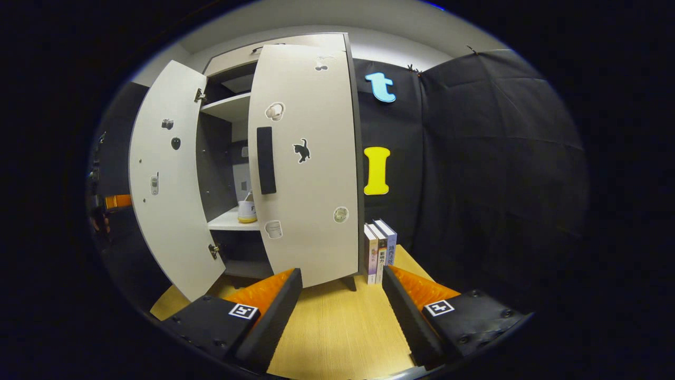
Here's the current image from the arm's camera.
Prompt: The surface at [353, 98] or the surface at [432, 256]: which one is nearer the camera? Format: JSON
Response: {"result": "surface at [353, 98]"}

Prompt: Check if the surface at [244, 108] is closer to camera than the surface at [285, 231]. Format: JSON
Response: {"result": false}

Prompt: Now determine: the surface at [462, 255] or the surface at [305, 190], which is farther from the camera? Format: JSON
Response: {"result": "surface at [462, 255]"}

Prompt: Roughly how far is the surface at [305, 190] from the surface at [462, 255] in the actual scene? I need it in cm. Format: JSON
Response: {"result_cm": 89.3}

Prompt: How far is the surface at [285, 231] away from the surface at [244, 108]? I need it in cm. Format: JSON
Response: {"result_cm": 51.4}

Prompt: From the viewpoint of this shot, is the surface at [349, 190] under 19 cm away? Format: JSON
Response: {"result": false}

